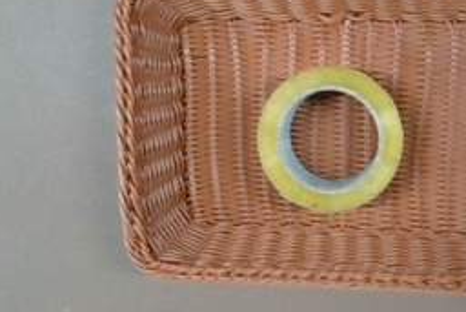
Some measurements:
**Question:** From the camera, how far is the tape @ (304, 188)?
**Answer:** 56.1cm, roughly.

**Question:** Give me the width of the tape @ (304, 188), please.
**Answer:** Something like 11.3cm.

